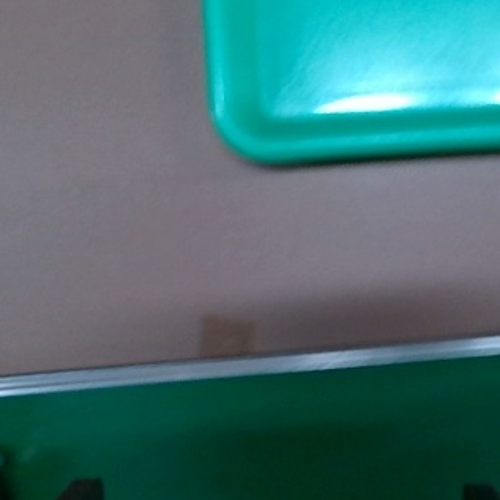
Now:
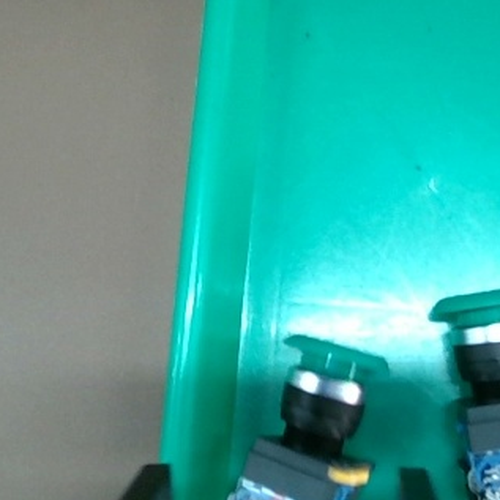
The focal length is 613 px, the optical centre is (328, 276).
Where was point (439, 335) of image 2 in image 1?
out of view
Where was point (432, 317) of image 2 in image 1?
out of view
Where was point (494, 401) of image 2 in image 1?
out of view
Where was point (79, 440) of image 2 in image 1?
out of view
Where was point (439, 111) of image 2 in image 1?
out of view
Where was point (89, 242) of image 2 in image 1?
out of view
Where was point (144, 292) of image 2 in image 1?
out of view
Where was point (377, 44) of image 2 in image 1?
out of view
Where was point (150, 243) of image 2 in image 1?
out of view
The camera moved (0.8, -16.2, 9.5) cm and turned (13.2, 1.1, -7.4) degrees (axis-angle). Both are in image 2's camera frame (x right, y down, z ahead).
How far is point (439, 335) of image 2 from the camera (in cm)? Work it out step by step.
In image 1: out of view, so can't triangulate
Depth ≈ 23.7 cm
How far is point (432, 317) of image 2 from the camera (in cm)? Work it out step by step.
In image 1: out of view, so can't triangulate
Depth ≈ 23.7 cm
